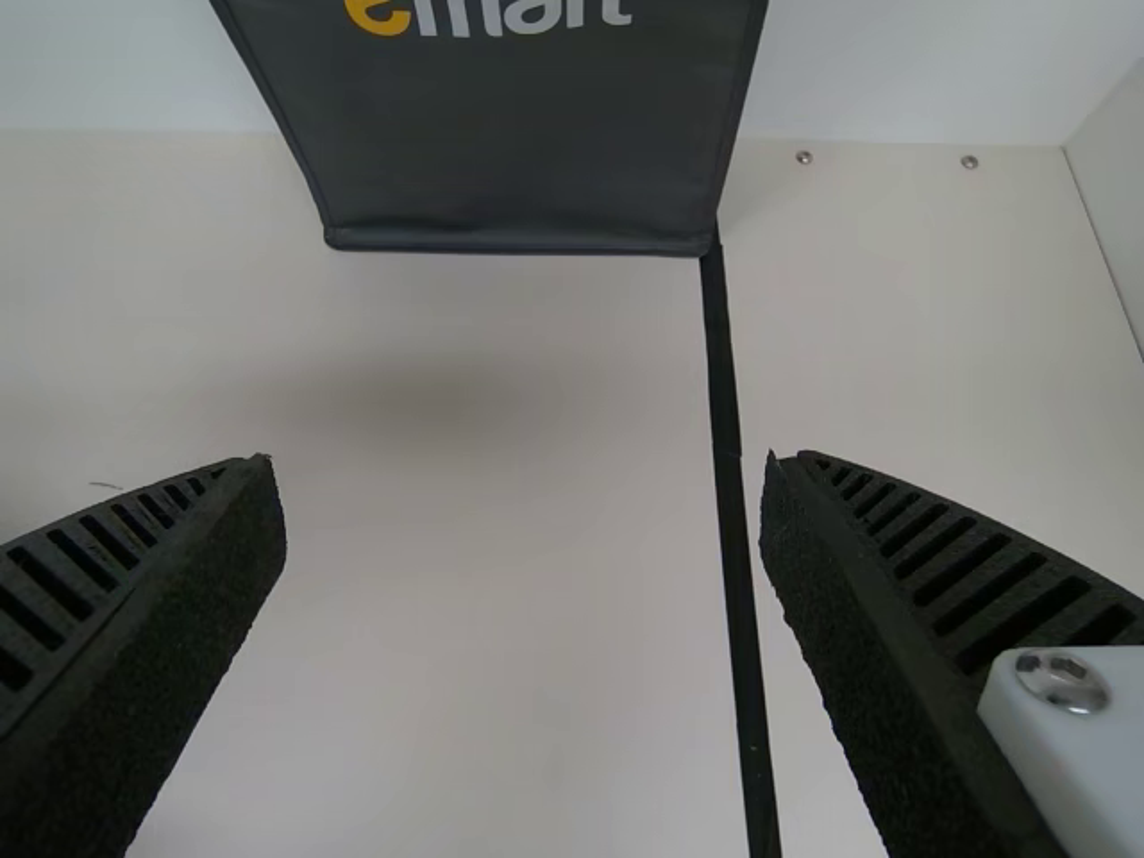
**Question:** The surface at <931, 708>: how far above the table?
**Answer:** around 14.2 in

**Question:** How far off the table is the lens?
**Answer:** around 17.0 in

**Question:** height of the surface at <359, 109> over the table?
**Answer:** around 5.1 in

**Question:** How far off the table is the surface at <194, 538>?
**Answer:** around 13.6 in

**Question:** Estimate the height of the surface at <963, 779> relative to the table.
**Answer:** around 14.4 in

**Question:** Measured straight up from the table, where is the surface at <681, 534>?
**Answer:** around 0.0 in

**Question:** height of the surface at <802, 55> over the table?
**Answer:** around 3.0 in

